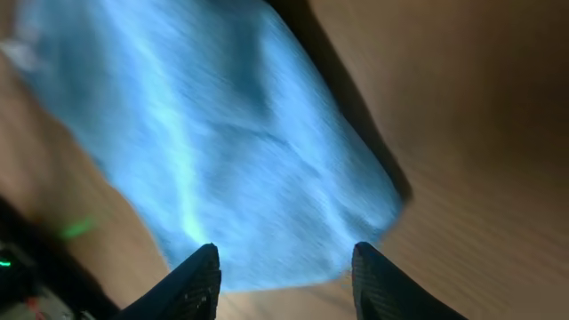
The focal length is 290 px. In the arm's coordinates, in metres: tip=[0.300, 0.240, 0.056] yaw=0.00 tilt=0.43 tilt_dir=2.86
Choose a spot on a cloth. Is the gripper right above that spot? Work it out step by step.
Cloth: at (179, 83)
Going straight down, the gripper lands at: (333, 189)
Gap right in the picture ≈ -0.094 m
Gap up in the picture ≈ 0.052 m
Picture right, in the arm's axes = (cos(yaw), sin(yaw)) = (cos(0.00), sin(0.00)) = (1.000, 0.000)
Picture up, in the arm's axes = (-sin(yaw), cos(yaw)) = (0.000, 1.000)
Move = gap right × picture right + gap up × picture up = -0.094 × (1.000, 0.000) + 0.052 × (0.000, 1.000) = (-0.094, 0.052) m
Target = tip + move = (0.300, 0.240) + (-0.094, 0.052) = (0.206, 0.292) m
Distance to move = √((-0.094)² + 0.052²) = 0.107 m
Lined up (within 0.02 m)? 0.107 ≥ 0.02, so no
